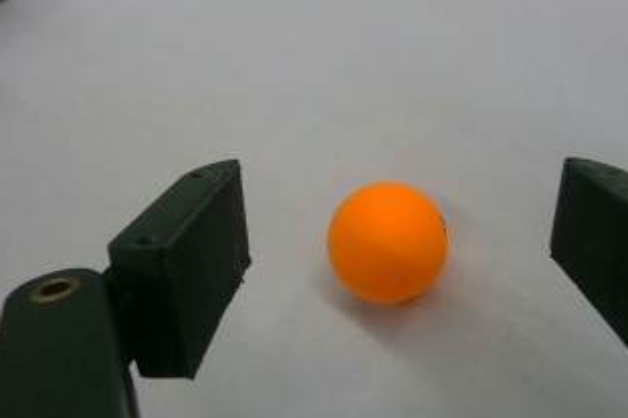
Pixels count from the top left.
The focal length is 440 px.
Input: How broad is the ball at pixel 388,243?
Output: Best guess: 38 mm.
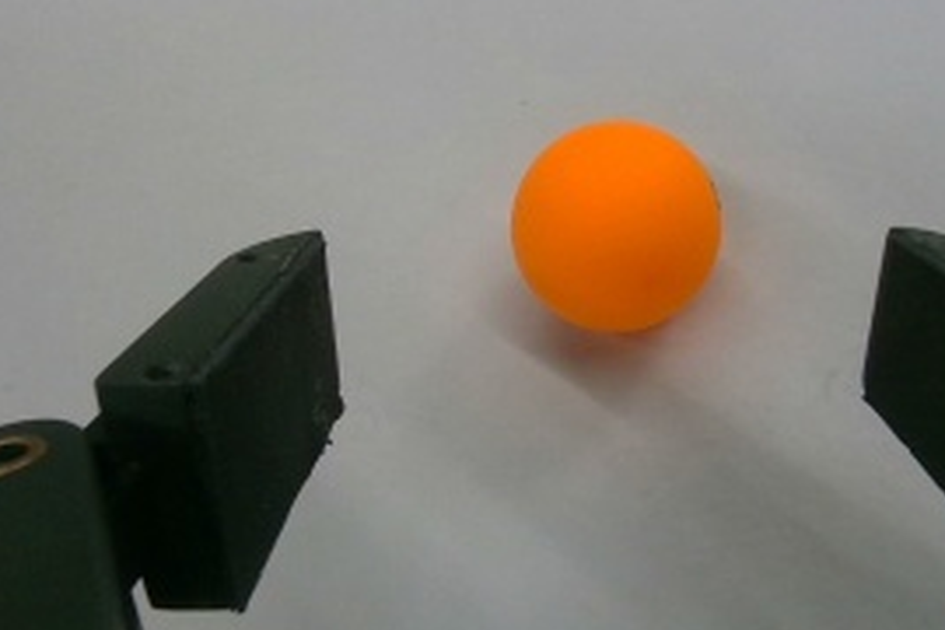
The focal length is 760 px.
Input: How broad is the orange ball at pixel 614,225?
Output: Best guess: 38 mm.
